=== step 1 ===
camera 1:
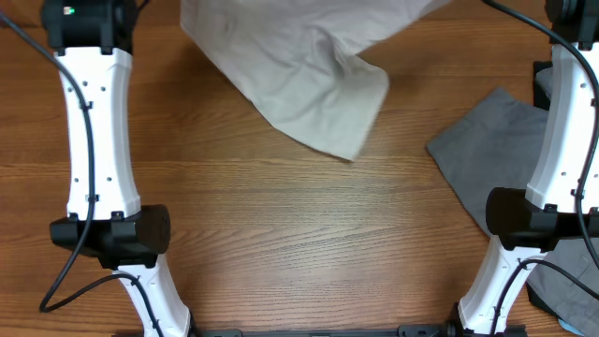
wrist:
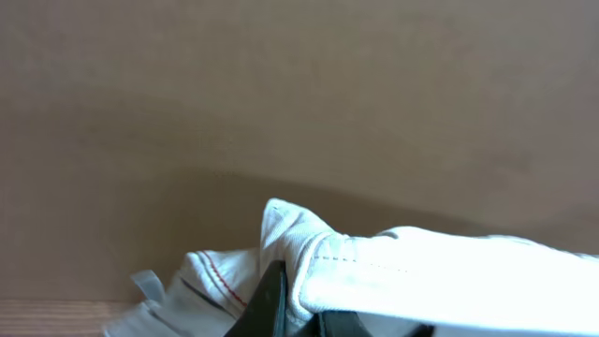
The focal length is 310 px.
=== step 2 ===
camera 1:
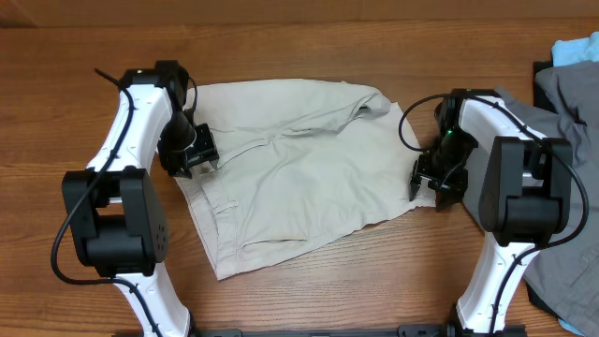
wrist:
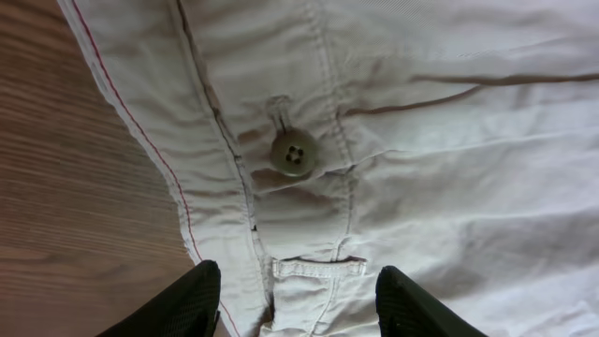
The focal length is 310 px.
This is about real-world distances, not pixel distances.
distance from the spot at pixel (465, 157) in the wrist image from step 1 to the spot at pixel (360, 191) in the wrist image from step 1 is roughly 11.0cm
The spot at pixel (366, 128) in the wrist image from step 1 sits 26.0cm from the camera.
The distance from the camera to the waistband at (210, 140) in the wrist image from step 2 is 13.8cm.
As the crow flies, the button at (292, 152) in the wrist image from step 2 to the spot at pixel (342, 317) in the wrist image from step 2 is 14.9cm.
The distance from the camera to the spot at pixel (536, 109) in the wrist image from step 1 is 26.8cm.
